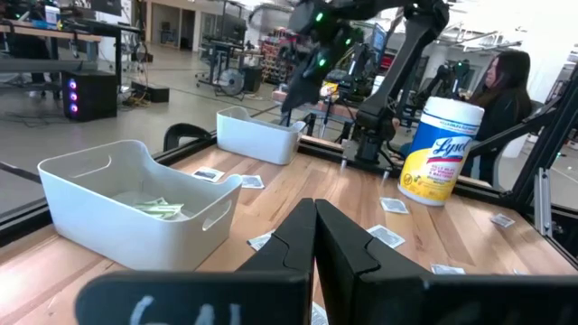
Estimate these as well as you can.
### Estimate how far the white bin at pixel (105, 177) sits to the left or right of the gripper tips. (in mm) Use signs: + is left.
262

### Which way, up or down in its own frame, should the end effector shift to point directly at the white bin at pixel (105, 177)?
down

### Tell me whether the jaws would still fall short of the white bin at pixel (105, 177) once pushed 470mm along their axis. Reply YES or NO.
NO.

